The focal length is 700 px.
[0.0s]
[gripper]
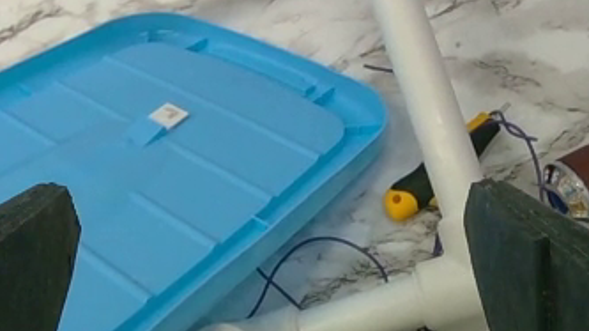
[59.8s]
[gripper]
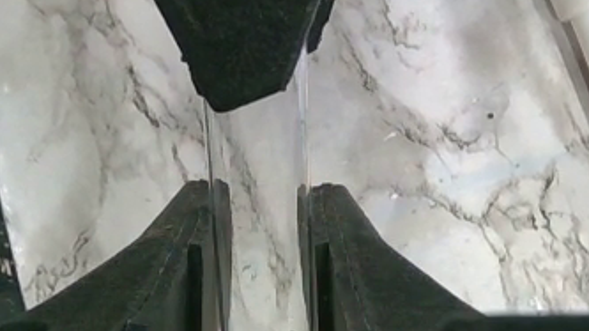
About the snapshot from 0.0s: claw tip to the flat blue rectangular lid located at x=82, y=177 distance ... 25.3 cm
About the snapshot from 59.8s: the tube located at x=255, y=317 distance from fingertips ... 3.3 cm
